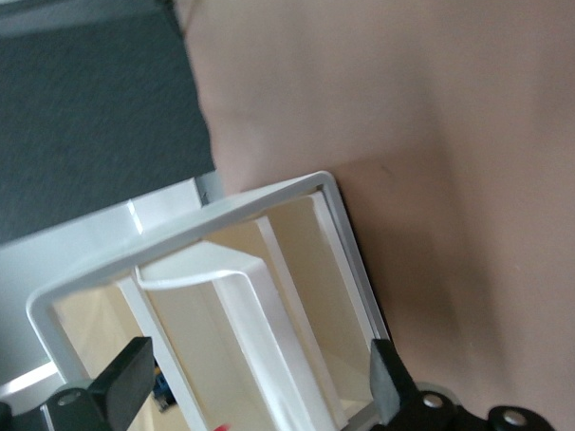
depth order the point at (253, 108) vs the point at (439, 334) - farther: the point at (253, 108)
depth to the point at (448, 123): 24.3 centimetres
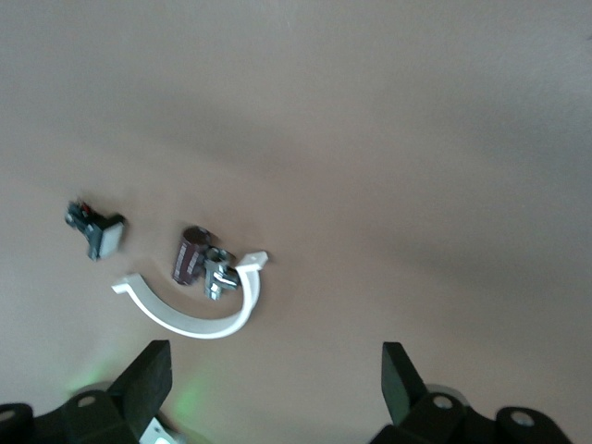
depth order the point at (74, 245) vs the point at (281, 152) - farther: the point at (74, 245)
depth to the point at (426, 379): 40.7 centimetres
